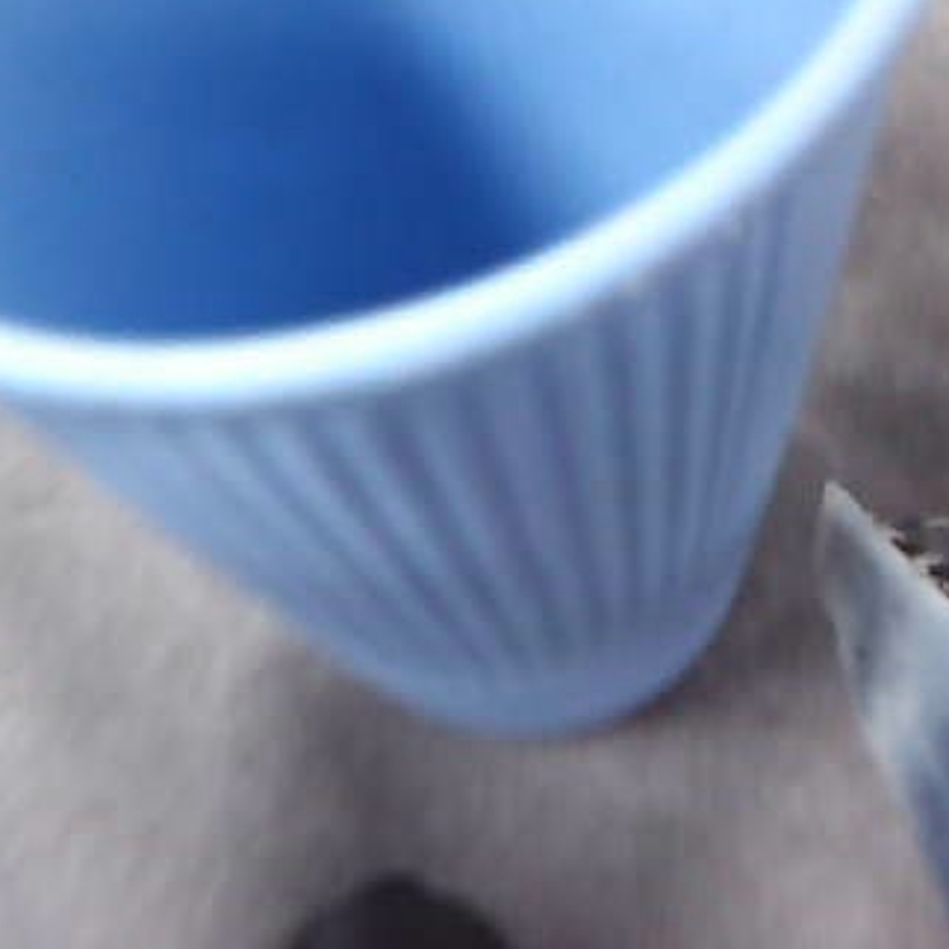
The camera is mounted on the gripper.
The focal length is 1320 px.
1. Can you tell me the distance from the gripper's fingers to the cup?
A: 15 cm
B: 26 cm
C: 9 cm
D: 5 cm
D: 5 cm
